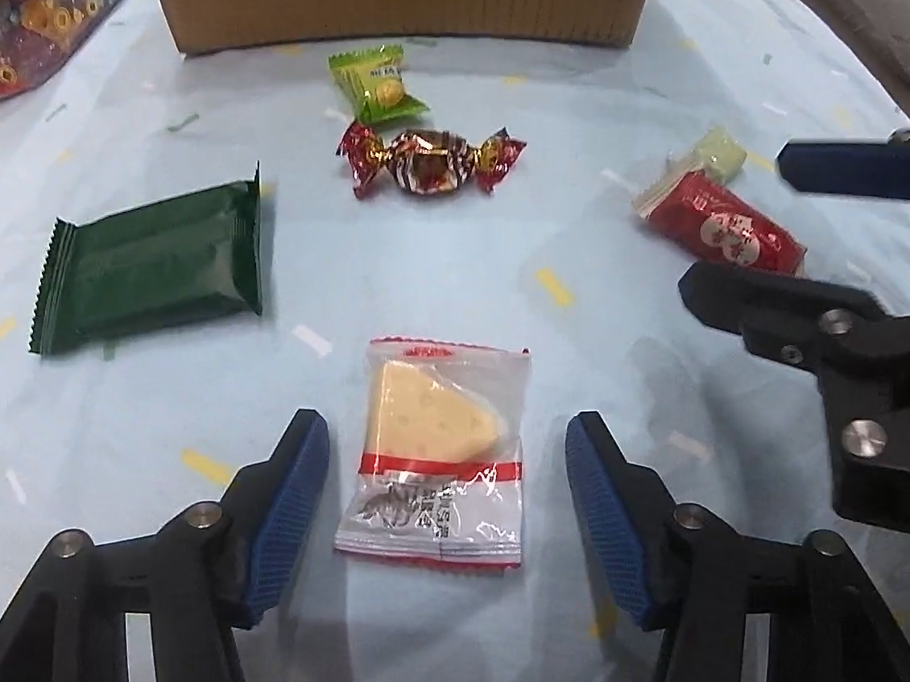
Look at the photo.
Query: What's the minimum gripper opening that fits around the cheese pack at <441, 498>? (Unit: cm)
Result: Looks like 3.8 centimetres.
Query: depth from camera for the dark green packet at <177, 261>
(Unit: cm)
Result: Looks like 13.7 centimetres.
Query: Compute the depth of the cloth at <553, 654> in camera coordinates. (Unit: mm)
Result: 93 millimetres, roughly.
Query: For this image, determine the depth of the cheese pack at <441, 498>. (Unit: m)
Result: Around 0.107 metres.
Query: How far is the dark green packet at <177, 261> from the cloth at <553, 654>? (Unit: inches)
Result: The distance is about 5.9 inches.
